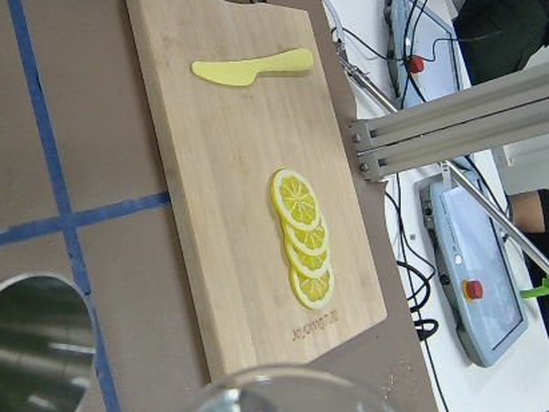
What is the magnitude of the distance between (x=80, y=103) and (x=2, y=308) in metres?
0.292

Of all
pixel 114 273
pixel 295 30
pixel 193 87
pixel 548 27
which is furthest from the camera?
pixel 548 27

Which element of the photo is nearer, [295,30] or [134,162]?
[134,162]

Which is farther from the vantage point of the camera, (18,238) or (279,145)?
(279,145)

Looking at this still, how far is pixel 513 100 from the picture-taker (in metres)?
0.580

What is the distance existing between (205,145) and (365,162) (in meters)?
0.244

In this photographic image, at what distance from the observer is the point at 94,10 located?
17.71 inches

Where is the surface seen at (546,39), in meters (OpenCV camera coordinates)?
(0.659, -0.404, 1.520)

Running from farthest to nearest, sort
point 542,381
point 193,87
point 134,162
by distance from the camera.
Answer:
1. point 542,381
2. point 193,87
3. point 134,162

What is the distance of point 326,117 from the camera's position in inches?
24.83

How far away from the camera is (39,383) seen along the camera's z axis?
0.174 meters

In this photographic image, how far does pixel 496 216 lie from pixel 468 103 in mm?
522

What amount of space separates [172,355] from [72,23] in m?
0.250

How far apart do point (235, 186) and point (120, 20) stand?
161 mm

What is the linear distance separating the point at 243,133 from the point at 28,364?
1.221ft

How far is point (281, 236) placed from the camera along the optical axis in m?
0.537

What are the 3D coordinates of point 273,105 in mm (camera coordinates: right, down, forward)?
(-1, -93, 567)

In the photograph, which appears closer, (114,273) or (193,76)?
(114,273)

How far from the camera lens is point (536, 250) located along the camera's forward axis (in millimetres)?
1130

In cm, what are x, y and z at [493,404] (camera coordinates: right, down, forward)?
(35.3, 32.0, 105.7)

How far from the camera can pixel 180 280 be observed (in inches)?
18.31

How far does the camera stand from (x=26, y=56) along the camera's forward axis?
39.8 cm

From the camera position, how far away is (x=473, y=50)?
1376mm
